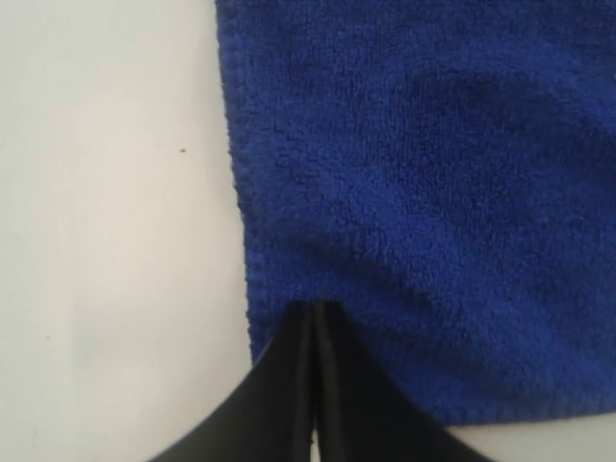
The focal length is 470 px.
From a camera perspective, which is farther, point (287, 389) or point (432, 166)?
point (432, 166)

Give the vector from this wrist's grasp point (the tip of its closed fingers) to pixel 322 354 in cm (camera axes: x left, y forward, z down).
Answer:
(-0.1, -3.0, -0.5)

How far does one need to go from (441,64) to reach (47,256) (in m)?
0.100

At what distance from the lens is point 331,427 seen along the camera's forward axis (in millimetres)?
67

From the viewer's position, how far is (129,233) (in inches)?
4.19

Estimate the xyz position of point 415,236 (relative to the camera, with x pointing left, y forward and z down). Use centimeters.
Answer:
(-2.6, 11.2, 0.6)

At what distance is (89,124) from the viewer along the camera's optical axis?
105 millimetres

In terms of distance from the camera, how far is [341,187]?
0.110 metres

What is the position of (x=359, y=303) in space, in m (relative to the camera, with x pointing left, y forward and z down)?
(-0.013, 0.112, 0.022)

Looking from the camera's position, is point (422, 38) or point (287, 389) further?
point (422, 38)

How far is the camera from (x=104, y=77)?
0.345ft

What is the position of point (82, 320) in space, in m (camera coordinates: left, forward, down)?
(0.050, 0.107, 0.025)

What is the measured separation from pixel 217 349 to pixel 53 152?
0.057 m

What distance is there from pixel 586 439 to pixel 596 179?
65 millimetres

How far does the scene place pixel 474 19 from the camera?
11.6cm

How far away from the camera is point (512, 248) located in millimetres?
116

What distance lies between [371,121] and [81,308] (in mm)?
79

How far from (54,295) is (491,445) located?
11.0 centimetres

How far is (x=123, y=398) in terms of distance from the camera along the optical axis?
108 mm

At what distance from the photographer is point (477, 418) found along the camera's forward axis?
11.4 centimetres

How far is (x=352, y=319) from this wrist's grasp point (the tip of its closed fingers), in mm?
14

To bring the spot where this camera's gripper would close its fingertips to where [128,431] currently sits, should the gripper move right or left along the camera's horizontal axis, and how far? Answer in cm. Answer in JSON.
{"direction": "left", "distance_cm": 4.2}
